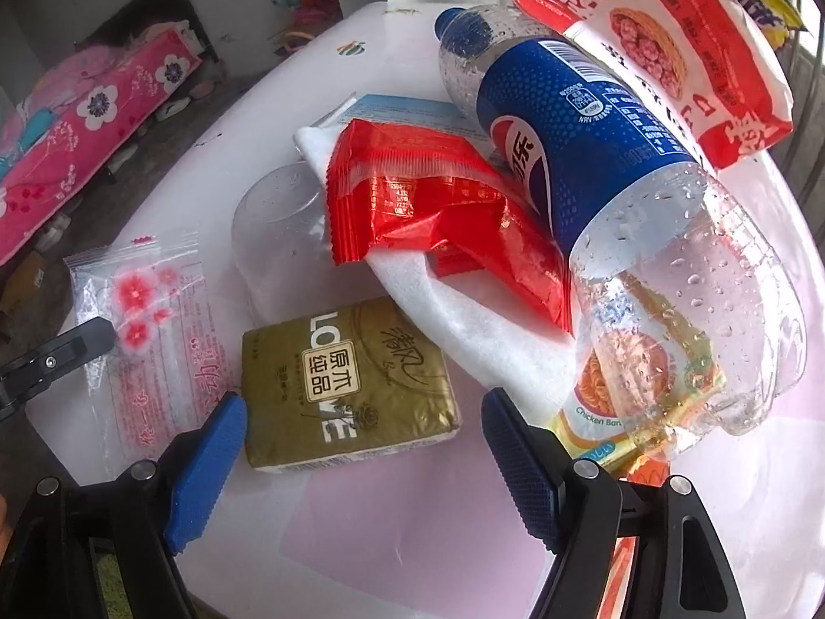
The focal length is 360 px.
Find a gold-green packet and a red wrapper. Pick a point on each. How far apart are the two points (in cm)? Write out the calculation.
Gold-green packet: pixel (351, 383), depth ≈ 11.5 cm
Red wrapper: pixel (403, 186), depth ≈ 11.0 cm
Difference across the image ≈ 6.5 cm
Depth difference = 11.5 - 11.0 = 0.5 cm
Distance = √(difference across the image² + depth difference²) = √(6.5² + 0.5²) = 6.5 cm
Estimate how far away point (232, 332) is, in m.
0.174
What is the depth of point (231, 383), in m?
0.159
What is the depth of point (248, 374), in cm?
12.5
